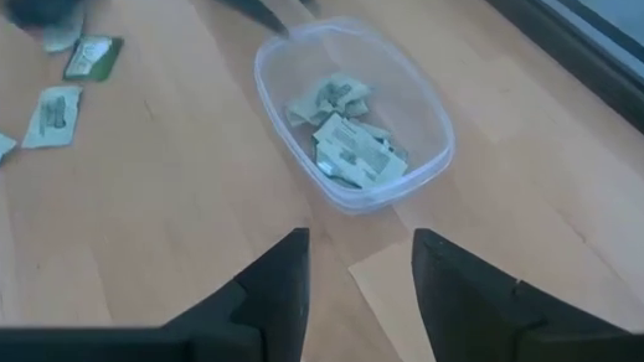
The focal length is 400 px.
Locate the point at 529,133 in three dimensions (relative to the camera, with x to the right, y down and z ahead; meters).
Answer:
(0.155, -0.036, 0.300)

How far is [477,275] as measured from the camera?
7.6cm

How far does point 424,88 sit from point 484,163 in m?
0.068

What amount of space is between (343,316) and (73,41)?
1.115ft

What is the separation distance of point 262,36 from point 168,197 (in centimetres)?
17.2

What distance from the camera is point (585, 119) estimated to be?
30.4 centimetres

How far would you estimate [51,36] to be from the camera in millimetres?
369

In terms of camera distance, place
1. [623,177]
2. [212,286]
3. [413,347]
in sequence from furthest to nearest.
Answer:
[623,177] > [212,286] > [413,347]

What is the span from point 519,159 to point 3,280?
0.354 m

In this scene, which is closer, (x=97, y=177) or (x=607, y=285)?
(x=607, y=285)

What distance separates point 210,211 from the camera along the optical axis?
0.274 m

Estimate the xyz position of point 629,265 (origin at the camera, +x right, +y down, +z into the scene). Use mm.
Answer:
(189, 52, 244)

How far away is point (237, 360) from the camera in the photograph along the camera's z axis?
0.151 feet

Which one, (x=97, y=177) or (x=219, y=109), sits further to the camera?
(x=219, y=109)

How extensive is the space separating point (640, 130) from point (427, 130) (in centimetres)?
15.7

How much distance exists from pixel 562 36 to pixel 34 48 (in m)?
0.458

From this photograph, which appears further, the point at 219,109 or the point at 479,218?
the point at 219,109

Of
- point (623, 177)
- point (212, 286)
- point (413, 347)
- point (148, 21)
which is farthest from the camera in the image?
point (148, 21)

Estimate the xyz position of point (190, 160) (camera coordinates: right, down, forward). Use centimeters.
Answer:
(-9.6, -1.5, 29.5)

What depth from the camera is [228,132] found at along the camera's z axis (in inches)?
12.12

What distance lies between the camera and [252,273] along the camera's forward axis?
78mm

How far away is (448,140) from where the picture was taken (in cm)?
25.3

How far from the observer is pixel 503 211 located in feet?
0.877
